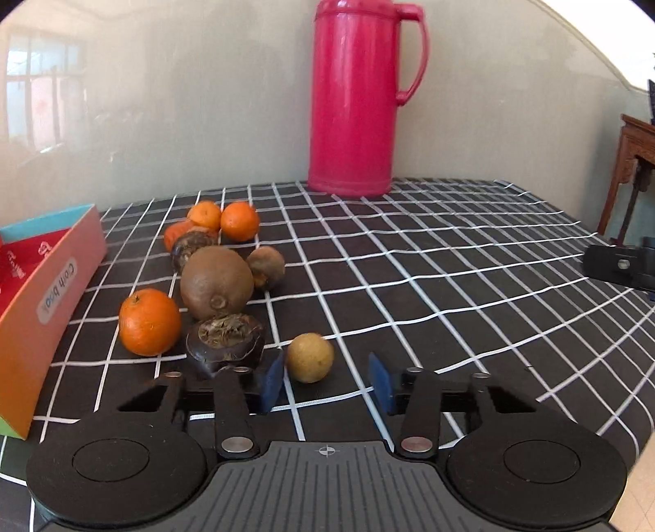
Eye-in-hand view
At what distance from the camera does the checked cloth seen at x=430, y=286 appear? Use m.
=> 0.242 m.
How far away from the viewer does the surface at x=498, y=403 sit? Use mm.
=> 79 mm.
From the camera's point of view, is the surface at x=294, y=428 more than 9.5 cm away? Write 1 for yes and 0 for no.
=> 1
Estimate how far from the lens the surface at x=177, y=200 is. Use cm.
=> 40.4 cm.
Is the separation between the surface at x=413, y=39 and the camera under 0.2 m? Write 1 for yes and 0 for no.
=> 0
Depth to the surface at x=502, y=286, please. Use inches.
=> 9.7 in.
